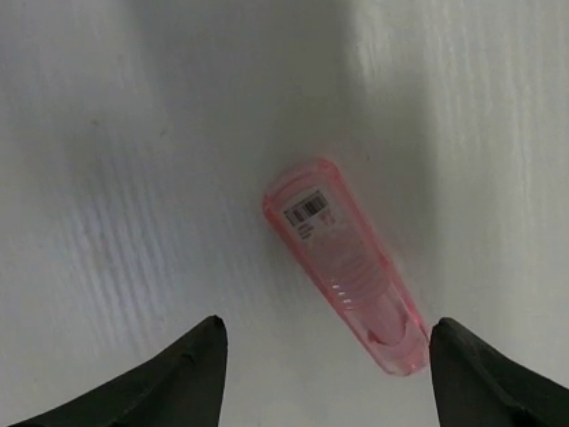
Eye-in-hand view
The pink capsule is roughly 2.5 centimeters across.
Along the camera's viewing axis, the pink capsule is 16.6 centimeters out.
